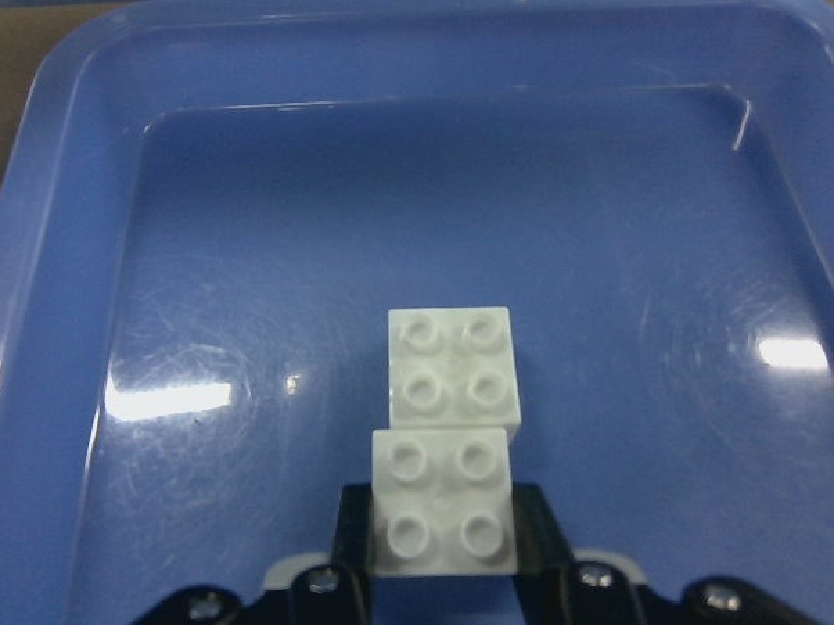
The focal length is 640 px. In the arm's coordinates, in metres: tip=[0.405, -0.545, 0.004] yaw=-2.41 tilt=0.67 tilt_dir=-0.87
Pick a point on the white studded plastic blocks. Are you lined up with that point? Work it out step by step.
White studded plastic blocks: at (448, 437)
Where the gripper would land if it went straight down: (440, 524)
Gap right in the picture ≈ 0.002 m
Gap up in the picture ≈ 0.016 m
Picture right, in the arm's axes = (cos(yaw), sin(yaw)) = (cos(-2.41), sin(-2.41)) = (-0.744, -0.668)
Picture up, in the arm's axes = (-sin(yaw), cos(yaw)) = (0.668, -0.744)
Move = gap right × picture right + gap up × picture up = 0.002 × (-0.744, -0.668) + 0.016 × (0.668, -0.744) = (0.009, -0.013) m
Goal = tip + move = (0.405, -0.545) + (0.009, -0.013) = (0.414, -0.558) m
Distance to move = √(0.009² + (-0.013)²) = 0.016 m
Lined up (within 0.02 m)? 0.016 < 0.02, so yes
